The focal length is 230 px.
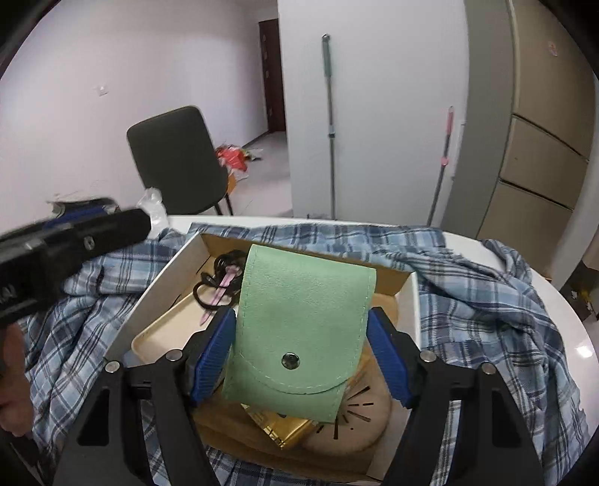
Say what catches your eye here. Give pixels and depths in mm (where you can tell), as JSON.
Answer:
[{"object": "green suede pouch", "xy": [299, 332], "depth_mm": 113}, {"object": "cardboard box", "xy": [157, 276]}]

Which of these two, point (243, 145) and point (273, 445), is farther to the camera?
point (243, 145)

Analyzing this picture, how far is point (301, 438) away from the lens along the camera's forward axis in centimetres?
10.8

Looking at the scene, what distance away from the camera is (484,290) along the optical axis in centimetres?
17.3

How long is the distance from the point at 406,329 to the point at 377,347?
98 mm

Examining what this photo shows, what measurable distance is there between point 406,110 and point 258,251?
1167 mm

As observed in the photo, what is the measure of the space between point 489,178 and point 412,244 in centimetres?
73.5

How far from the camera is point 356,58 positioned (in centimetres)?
78.7

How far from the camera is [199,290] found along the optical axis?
0.714 ft

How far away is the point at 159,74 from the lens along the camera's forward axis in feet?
4.275

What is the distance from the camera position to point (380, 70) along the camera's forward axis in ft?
2.611

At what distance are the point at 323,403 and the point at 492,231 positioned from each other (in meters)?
0.985

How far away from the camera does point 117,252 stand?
23.3cm

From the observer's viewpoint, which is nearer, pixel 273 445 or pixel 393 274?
pixel 273 445

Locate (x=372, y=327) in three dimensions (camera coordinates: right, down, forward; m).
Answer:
(0.036, 0.038, 0.105)

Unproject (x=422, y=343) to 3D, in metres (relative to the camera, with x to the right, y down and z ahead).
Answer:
(0.118, 0.089, 0.182)

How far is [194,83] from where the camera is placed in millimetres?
1760
